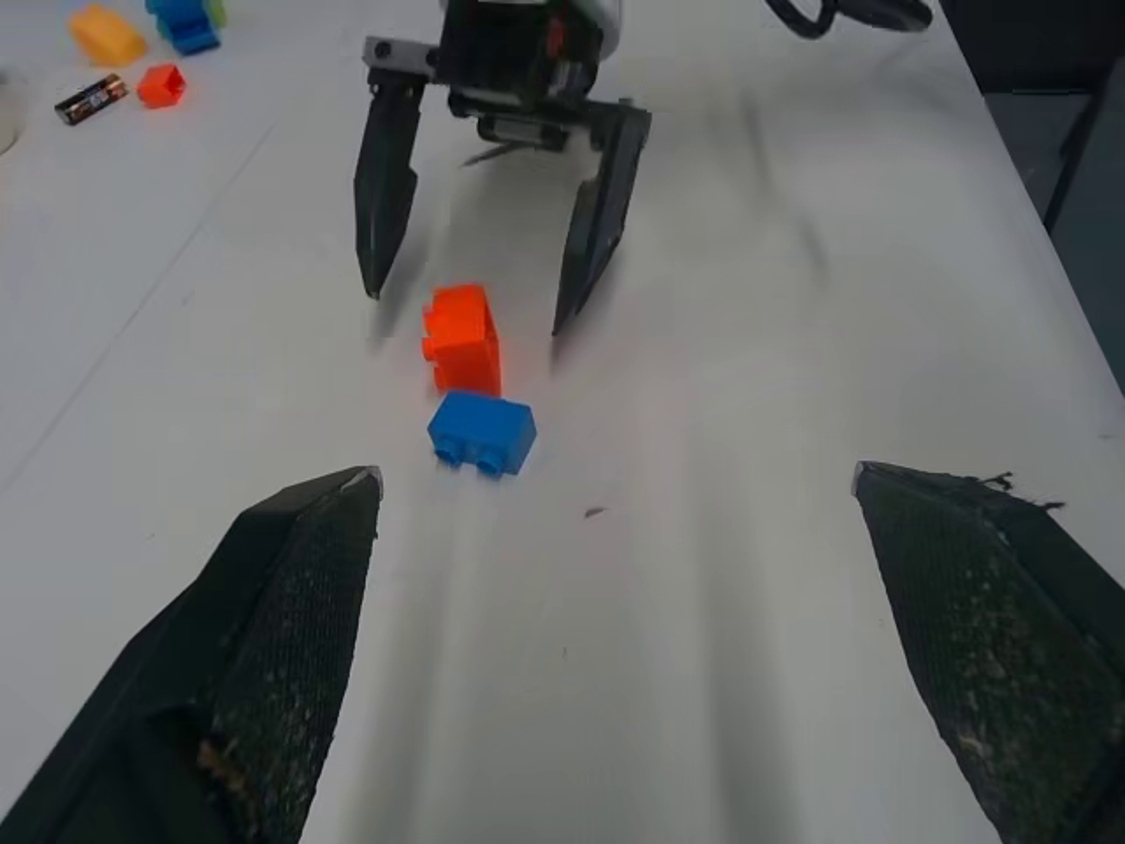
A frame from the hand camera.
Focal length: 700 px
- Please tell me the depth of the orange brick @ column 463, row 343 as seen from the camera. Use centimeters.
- 23.2 centimeters
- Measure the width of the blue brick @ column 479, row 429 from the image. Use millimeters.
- 23 millimeters
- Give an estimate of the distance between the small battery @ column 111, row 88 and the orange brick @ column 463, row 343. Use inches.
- 16.1 inches
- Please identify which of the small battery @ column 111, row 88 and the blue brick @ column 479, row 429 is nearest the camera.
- the blue brick
